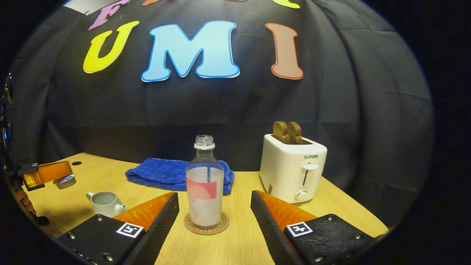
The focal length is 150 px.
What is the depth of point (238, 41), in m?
0.444
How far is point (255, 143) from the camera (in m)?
0.501
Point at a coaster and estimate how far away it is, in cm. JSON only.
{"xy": [216, 229], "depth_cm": 21.6}
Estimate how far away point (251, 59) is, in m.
0.454
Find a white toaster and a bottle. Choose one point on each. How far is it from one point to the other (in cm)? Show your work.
White toaster: pixel (292, 162), depth: about 25.6 cm
Bottle: pixel (204, 169), depth: about 18.8 cm
Difference across the image: about 16.8 cm
Depth difference = 25.6 - 18.8 = 6.8 cm
Straight-line distance = sqrt(difference across the image^2 + depth difference^2) = sqrt(16.8^2 + 6.8^2) = 18.1 cm
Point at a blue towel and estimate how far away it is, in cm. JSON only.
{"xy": [159, 173], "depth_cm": 40.1}
